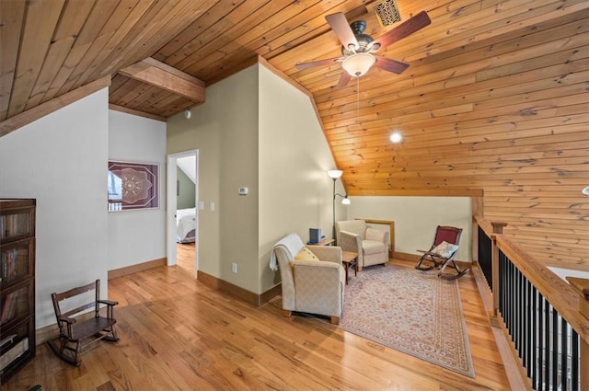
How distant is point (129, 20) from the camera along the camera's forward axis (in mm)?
1393

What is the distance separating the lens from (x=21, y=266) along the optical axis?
1858mm

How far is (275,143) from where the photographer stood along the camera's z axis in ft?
10.2

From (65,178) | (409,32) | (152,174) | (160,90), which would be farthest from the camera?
(152,174)

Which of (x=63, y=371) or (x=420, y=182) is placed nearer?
(x=63, y=371)

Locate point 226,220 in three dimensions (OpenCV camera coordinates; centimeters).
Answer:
(-93, 34, 323)

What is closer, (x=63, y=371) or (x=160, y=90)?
(x=63, y=371)

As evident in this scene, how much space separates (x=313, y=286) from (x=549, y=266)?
441cm

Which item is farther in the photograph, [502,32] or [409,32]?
[502,32]

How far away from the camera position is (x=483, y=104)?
3.02 metres

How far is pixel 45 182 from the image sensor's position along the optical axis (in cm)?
219

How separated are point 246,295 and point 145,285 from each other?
63.3 inches

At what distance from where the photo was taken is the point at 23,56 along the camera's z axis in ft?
3.87

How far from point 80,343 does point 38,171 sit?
1.61 meters

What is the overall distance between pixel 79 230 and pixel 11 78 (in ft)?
5.00

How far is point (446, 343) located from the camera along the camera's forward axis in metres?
2.13

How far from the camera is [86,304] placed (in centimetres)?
221

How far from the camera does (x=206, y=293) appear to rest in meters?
3.19

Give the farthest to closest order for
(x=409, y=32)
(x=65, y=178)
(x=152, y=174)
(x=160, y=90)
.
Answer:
(x=152, y=174) → (x=160, y=90) → (x=65, y=178) → (x=409, y=32)

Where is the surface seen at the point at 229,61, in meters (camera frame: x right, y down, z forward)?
(-0.80, -1.66, 2.89)

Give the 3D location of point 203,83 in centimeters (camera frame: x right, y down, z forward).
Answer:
(-132, -164, 342)

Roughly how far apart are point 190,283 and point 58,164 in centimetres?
217

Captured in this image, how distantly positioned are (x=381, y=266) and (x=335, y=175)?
1897mm
